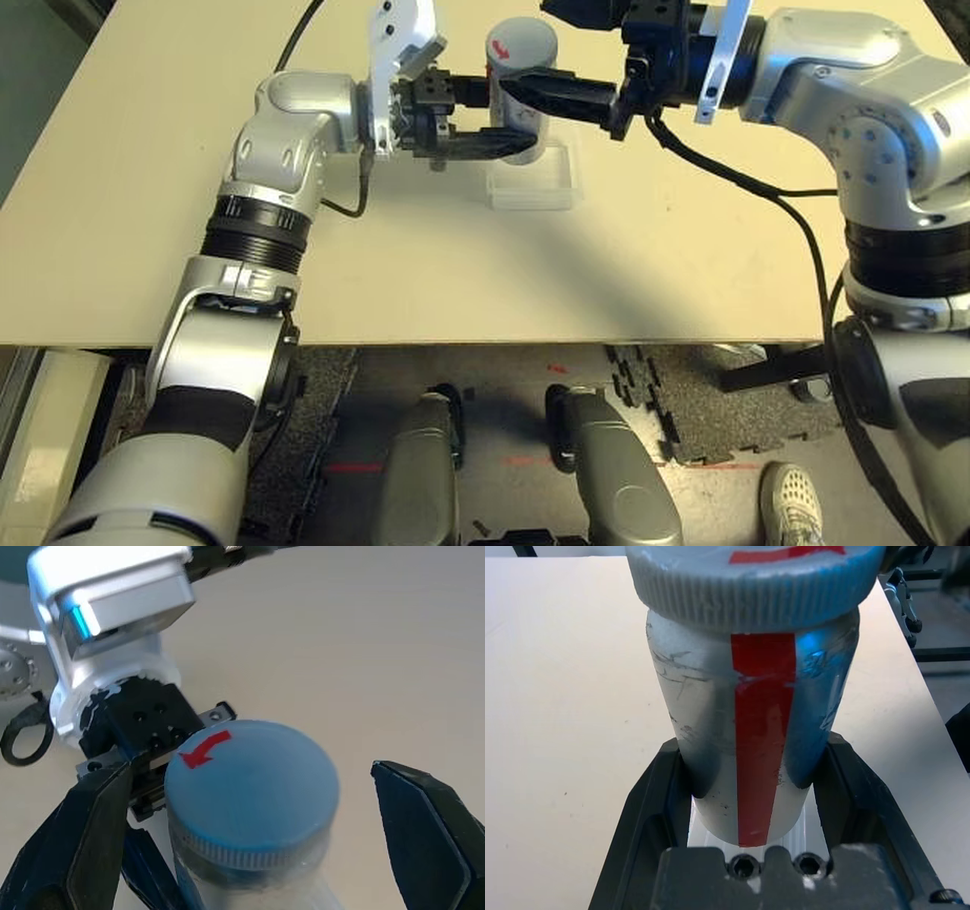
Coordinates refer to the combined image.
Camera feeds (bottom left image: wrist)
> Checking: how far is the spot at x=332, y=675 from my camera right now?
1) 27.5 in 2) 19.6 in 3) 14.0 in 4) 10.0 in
2)
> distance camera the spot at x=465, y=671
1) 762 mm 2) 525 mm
2)
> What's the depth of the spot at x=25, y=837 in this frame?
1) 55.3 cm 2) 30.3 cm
2)
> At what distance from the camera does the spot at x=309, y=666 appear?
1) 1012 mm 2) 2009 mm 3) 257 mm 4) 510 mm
4)
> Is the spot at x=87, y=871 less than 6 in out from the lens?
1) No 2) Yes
2)
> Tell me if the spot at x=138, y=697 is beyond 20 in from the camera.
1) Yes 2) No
2)
